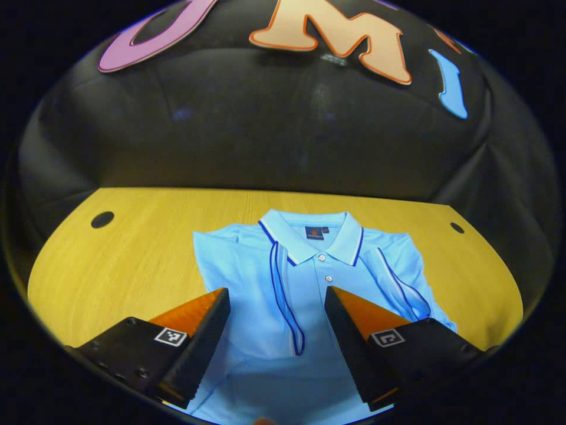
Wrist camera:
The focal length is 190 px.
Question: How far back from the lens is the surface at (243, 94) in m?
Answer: The surface at (243, 94) lies at roughly 0.237 metres from the camera.

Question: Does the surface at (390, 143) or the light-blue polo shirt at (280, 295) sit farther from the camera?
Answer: Seen from the camera, of the surface at (390, 143) and the light-blue polo shirt at (280, 295) the further one is the surface at (390, 143).

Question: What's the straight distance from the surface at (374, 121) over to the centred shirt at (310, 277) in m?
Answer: The segment joining the surface at (374, 121) and the centred shirt at (310, 277) has a length of 0.324 metres.

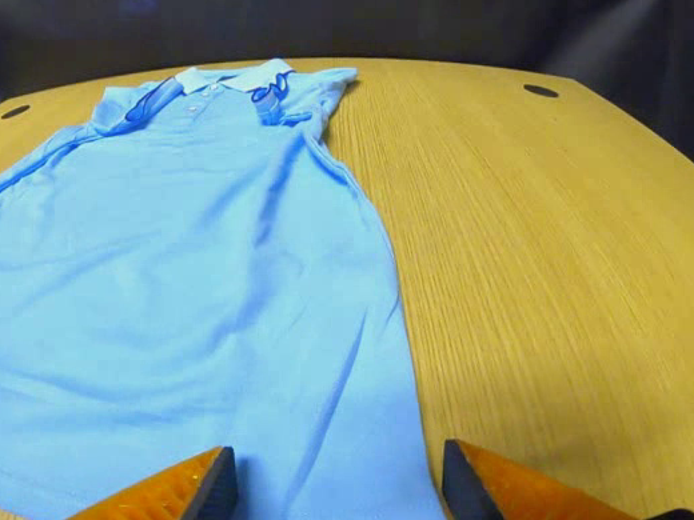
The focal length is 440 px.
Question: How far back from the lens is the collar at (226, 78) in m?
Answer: The collar at (226, 78) lies at roughly 0.536 metres from the camera.

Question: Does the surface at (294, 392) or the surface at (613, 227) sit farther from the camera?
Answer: Seen from the camera, of the surface at (294, 392) and the surface at (613, 227) the further one is the surface at (613, 227).

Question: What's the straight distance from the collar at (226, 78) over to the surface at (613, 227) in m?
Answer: The segment joining the collar at (226, 78) and the surface at (613, 227) has a length of 0.523 metres.

